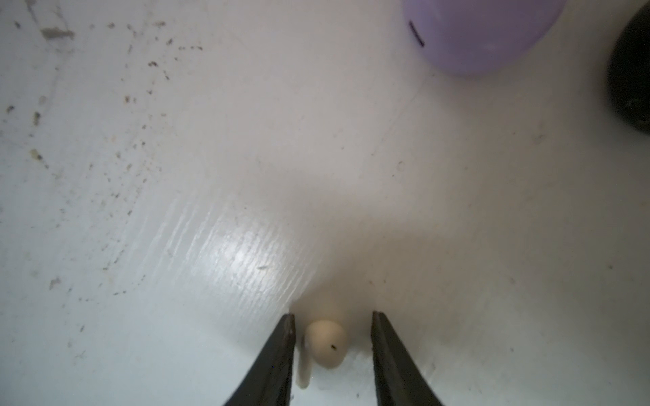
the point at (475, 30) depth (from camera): 7 cm
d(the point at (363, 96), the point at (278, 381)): 9 cm
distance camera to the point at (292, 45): 8 cm
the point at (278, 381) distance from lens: 7 cm
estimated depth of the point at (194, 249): 9 cm
